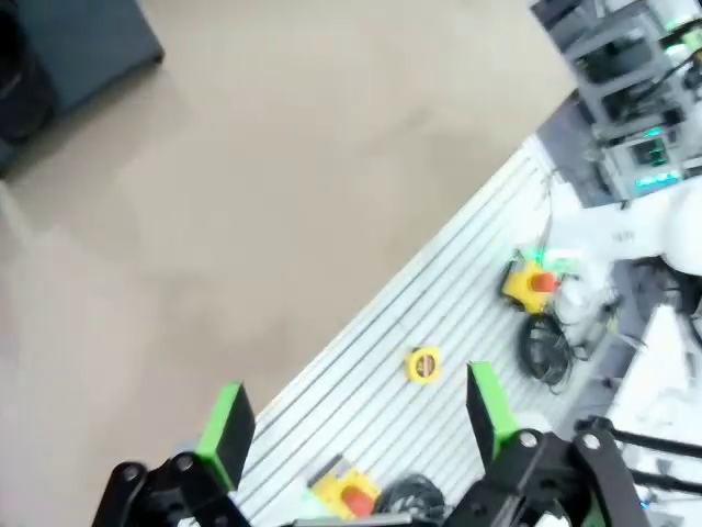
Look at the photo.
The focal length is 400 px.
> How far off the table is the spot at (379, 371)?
About 0.0 cm.
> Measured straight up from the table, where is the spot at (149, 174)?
About 13.4 cm.
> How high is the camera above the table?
About 55.8 cm.
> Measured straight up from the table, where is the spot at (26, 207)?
About 13.5 cm.
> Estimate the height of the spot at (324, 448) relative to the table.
About 0.0 cm.
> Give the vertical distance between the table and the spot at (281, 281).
About 13.5 cm.
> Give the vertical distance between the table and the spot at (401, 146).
About 13.4 cm.
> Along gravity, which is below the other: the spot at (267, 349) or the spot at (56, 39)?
The spot at (267, 349).
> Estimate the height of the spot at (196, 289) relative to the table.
About 13.6 cm.
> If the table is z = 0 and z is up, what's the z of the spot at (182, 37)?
About 13.4 cm.
